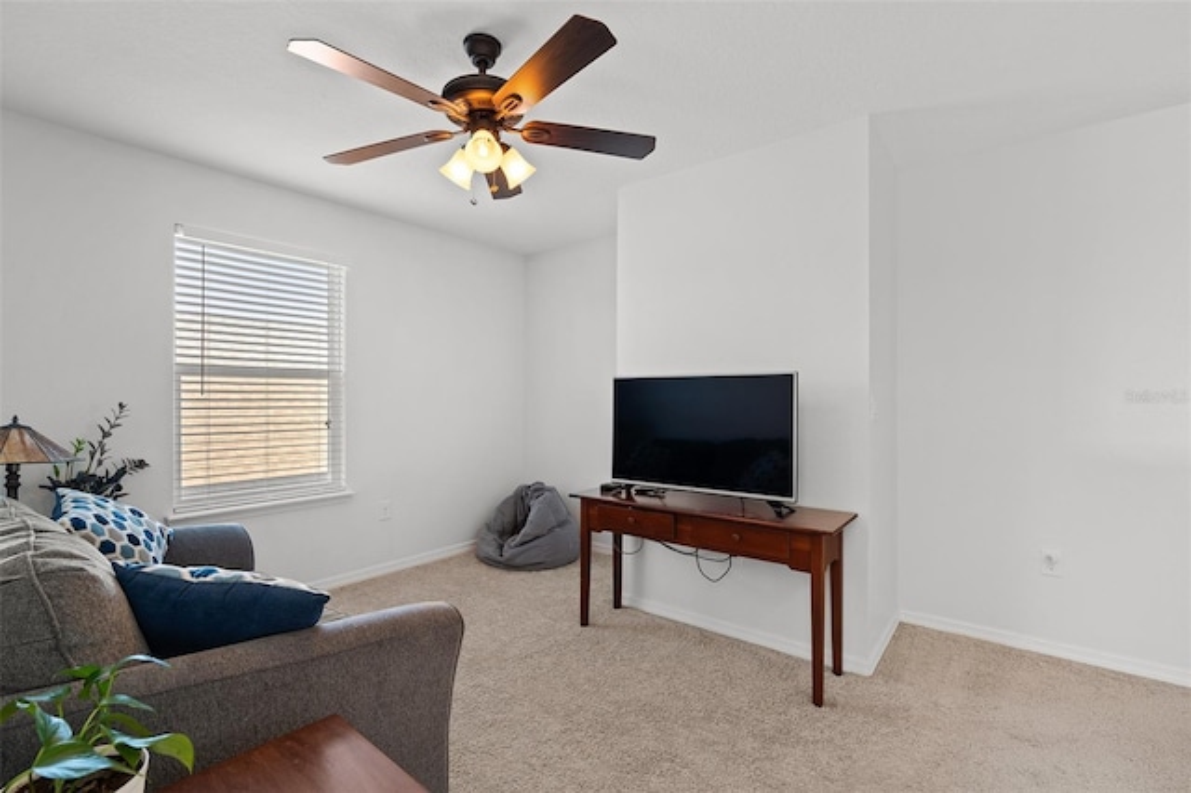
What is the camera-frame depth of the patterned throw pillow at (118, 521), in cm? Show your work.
Edge pixels: (53, 508), (168, 547)
Real span parallel to the image plane ≈ 40.6 cm
Apparent span = √((168 - 53)² + (547 - 508)²) = 121 px
Focal length ≈ 590 px
Depth = focal length · real span / apparent span = 590 · 40.6 / 121 = 198.0 cm
